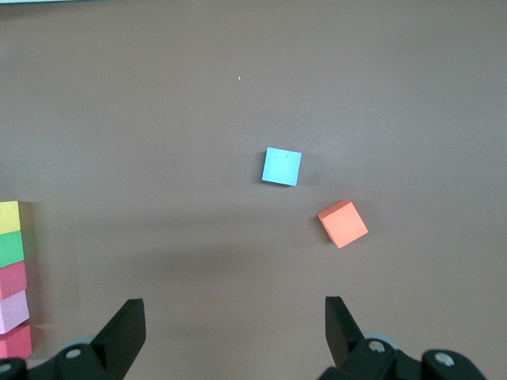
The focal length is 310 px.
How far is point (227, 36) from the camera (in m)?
0.589
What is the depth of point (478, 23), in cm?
57.4
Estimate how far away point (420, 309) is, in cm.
60.6
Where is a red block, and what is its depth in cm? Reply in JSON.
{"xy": [14, 342], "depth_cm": 58.9}
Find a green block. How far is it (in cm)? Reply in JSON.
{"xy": [11, 243], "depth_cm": 59.6}
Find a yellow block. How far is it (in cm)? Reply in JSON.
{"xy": [9, 210], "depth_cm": 59.8}
